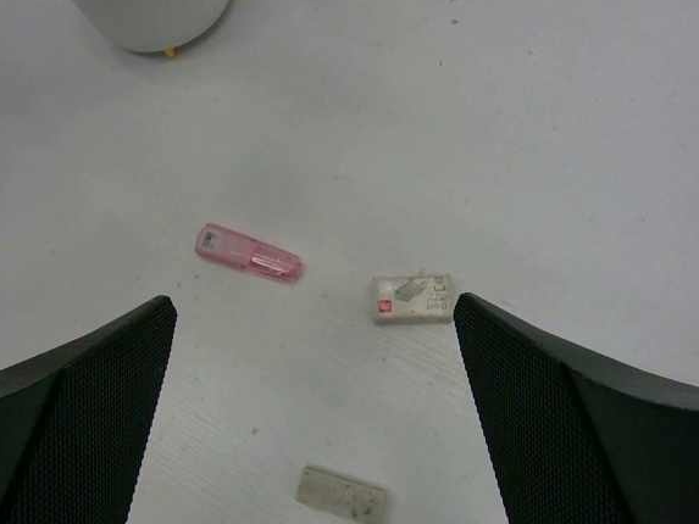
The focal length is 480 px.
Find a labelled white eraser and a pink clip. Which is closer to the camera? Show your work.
Labelled white eraser: at (415, 297), depth ≈ 32.6 cm
Pink clip: at (249, 254), depth ≈ 36.0 cm
Depths: 32.6 < 36.0
Closer to the camera: labelled white eraser
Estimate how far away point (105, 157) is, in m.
0.43
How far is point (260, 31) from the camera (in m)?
0.45
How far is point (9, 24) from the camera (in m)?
0.51
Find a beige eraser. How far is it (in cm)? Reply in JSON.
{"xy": [342, 494], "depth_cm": 29.7}
